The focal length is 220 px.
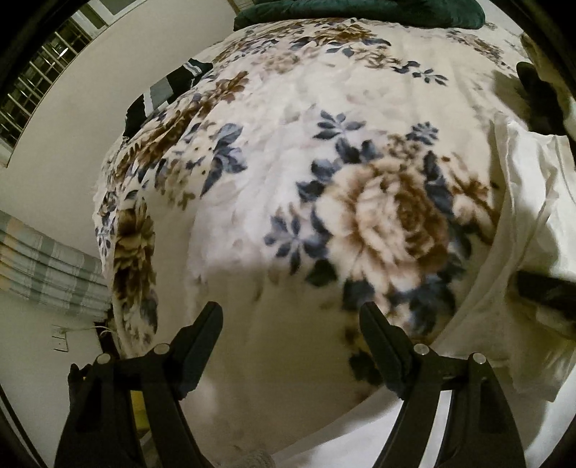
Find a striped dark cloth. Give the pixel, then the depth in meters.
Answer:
(162, 90), 0.429 meters

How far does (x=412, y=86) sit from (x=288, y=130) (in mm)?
168

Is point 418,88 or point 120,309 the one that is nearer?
point 418,88

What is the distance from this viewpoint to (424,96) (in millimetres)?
173

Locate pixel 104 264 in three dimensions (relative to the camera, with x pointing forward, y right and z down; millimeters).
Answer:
(338, -397, 32)

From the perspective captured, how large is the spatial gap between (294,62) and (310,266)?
1.165ft

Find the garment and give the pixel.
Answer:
(518,223)

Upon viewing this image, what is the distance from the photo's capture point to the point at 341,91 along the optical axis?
0.697 ft

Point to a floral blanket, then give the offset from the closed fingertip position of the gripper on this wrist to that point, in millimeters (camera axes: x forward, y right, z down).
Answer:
(324, 162), offset (50, 27, -110)

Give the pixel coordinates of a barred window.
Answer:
(39, 72)

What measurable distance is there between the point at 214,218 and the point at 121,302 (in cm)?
23.9

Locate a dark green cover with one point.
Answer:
(360, 12)

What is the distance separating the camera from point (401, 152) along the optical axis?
0.162m

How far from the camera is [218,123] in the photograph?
0.853 ft

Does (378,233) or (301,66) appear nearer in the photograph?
(378,233)

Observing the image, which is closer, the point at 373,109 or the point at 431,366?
the point at 431,366

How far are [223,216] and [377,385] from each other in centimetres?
18.8

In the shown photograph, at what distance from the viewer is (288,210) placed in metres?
0.174

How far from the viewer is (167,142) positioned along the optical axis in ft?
0.990

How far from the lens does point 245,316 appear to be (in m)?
0.163

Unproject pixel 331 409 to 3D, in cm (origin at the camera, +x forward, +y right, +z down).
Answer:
(11.8, 2.5, 10.7)

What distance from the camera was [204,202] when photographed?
0.215 meters
